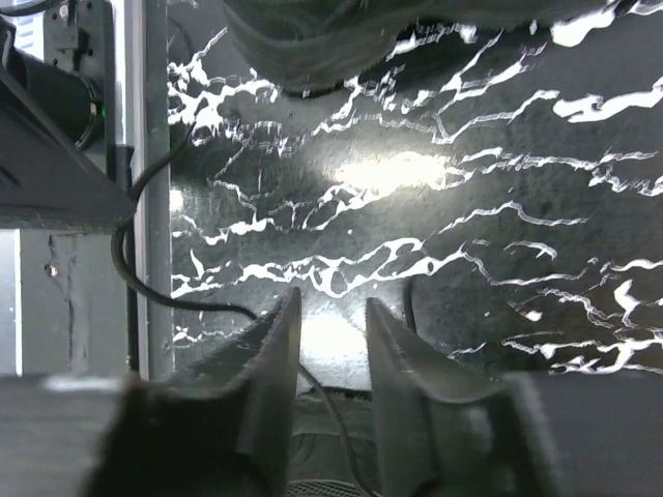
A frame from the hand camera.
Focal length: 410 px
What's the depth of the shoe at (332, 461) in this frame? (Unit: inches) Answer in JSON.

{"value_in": 7.7}

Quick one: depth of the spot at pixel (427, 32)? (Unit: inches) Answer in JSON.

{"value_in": 10.2}

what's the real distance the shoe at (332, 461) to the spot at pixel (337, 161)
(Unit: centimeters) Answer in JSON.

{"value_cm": 18.3}

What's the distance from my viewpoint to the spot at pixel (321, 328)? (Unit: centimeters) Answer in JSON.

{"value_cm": 27.8}

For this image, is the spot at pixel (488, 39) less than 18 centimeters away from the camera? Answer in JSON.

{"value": false}

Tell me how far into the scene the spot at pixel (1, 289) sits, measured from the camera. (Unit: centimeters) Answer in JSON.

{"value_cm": 37.3}

